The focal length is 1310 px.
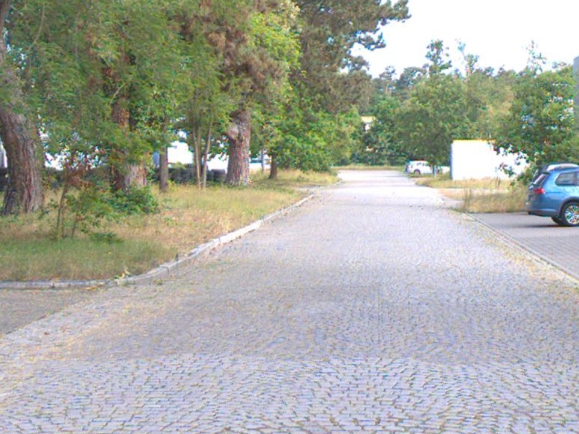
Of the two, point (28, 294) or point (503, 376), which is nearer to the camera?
point (503, 376)

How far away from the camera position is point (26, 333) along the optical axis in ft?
42.2

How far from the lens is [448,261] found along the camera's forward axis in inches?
837

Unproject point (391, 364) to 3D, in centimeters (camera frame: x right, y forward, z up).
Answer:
(79, 1014, -109)

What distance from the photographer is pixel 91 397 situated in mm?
8935

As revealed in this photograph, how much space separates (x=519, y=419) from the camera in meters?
8.06

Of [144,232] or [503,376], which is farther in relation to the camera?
[144,232]

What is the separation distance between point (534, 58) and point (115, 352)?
3587 cm

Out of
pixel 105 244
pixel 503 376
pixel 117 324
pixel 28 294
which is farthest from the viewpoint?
pixel 105 244

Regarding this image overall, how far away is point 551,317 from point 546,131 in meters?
32.3

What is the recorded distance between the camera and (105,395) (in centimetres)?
899

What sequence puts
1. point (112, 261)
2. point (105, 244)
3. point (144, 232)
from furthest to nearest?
point (144, 232)
point (105, 244)
point (112, 261)

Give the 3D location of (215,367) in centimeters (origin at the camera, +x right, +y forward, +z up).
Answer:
(-55, 990, -108)

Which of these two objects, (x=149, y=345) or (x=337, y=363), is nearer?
(x=337, y=363)

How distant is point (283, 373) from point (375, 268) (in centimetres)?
970

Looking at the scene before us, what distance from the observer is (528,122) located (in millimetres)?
45342

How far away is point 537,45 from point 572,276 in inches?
1041

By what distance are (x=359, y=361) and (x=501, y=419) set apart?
240cm

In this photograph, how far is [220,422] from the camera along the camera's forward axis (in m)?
7.96

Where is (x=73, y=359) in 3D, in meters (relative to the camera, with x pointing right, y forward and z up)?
(-1.77, 10.85, -1.11)

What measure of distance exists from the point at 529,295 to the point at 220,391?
305 inches

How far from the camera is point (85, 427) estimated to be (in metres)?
7.93

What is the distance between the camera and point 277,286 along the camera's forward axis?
16892 millimetres
